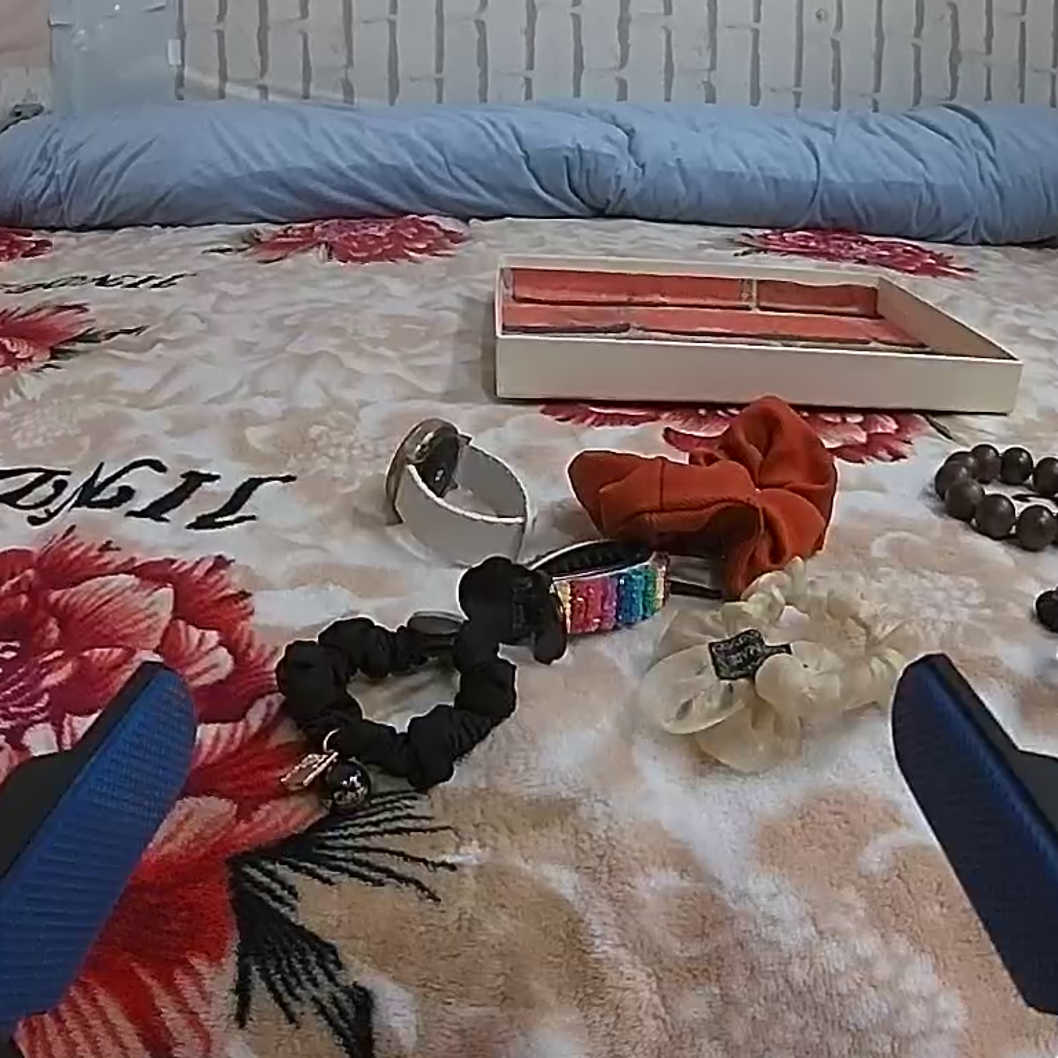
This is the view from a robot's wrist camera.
Can you estimate how wide the black scrunchie at (350, 649) actually is? A rough figure will do.

6 centimetres

Where along the depth axis is the cream scrunchie at (841, 649), counting from the camera? A rough figure will do.

23 centimetres, roughly.

Measure the straight-line distance from the flowered blanket at (610, 1035) to the white-strap watch at (458, 518). A rough figure will do.

About 20 centimetres, straight-line.

Which of the rust scrunchie at (748, 500) and the flowered blanket at (610, 1035) is at the greater distance from the camera?

The rust scrunchie is farther.

